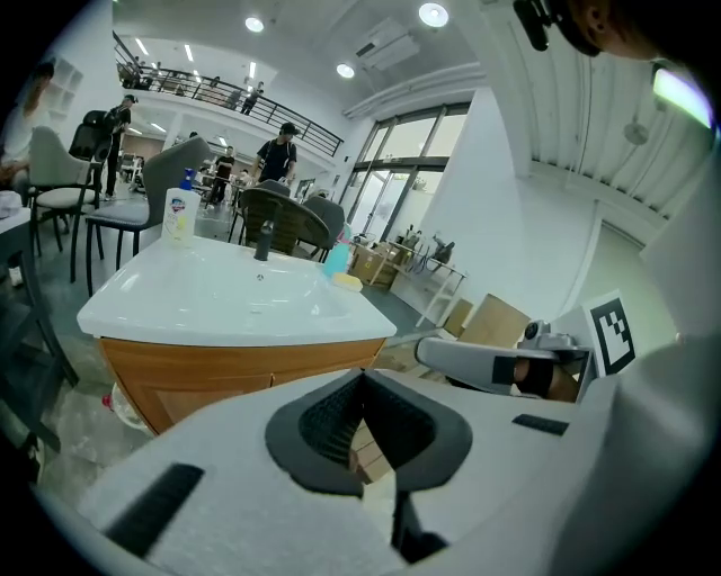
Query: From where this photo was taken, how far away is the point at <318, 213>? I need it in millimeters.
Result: 1330mm from the camera.
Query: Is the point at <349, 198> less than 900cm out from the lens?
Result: yes
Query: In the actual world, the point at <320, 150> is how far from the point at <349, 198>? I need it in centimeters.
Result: My estimate is 220cm.
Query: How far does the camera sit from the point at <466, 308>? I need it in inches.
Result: 82in, roughly.
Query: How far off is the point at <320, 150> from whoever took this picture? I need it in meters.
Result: Around 4.80m.
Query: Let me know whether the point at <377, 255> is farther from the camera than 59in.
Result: yes
